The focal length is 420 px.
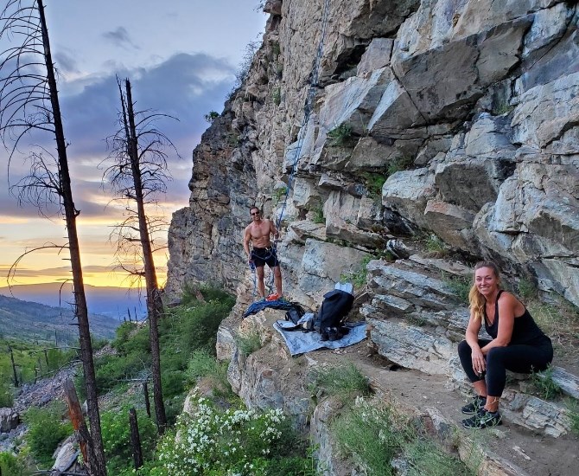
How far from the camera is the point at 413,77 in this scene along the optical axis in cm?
728

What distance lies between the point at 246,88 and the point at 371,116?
630 inches

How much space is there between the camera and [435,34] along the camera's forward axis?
7.33 m

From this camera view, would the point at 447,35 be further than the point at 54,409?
No

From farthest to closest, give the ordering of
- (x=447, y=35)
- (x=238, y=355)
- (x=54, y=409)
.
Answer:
1. (x=54, y=409)
2. (x=238, y=355)
3. (x=447, y=35)

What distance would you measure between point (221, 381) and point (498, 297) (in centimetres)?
764

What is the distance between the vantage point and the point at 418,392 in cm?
485

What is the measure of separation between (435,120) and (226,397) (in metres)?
7.15

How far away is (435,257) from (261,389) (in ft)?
12.0

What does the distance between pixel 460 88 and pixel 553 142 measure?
235 centimetres

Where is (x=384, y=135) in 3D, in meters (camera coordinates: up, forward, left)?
(1.97, 8.04, -1.82)

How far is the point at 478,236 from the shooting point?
5852mm

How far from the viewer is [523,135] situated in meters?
5.50

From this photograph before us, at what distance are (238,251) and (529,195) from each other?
24573mm

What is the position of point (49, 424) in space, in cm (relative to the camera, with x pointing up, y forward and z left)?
(-767, 1720, 988)

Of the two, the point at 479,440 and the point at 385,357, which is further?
the point at 385,357

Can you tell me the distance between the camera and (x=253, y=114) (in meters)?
22.7

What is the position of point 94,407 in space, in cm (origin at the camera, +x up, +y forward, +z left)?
(-339, 838, 391)

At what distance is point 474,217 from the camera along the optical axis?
241 inches

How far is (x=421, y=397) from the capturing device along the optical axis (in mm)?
4660

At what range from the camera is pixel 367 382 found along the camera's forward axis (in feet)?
17.7

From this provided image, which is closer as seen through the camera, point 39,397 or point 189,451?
point 189,451

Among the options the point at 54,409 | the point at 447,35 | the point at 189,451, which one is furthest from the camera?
the point at 54,409
